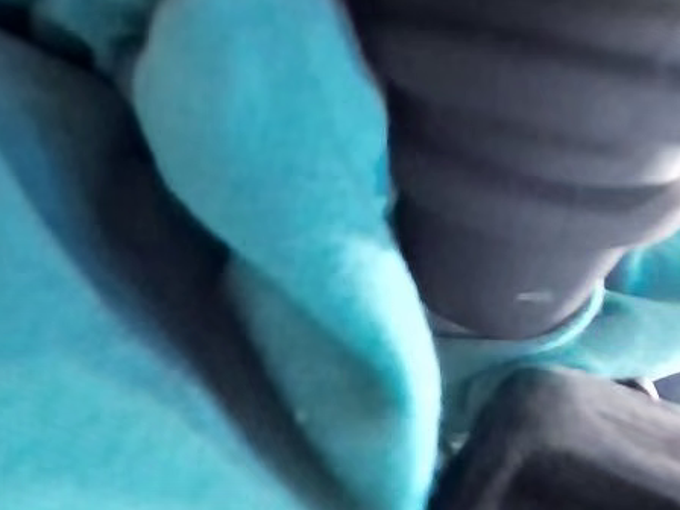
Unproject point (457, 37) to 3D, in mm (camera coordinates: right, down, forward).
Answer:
(16, -30, 62)

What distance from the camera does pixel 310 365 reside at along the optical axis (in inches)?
2.71

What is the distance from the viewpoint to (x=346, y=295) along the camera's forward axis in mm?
64

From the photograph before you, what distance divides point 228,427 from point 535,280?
5.5 cm

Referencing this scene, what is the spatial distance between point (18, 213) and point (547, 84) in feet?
0.234

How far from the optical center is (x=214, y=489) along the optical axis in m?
0.064

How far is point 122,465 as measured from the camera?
66mm

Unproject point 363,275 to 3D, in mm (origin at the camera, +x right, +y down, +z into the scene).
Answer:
(3, 3, 65)

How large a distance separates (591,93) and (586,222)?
0.020m

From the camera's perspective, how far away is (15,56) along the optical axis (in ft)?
0.206

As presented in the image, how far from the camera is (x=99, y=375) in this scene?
6.4 cm

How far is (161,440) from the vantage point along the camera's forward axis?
6.5cm

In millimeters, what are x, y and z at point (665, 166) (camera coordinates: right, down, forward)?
(44, -12, 60)

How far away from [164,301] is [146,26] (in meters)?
0.038

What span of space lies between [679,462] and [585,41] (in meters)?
0.073

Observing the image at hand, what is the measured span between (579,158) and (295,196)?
40mm

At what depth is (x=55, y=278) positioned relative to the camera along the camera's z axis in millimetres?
63

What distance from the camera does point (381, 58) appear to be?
0.229 feet
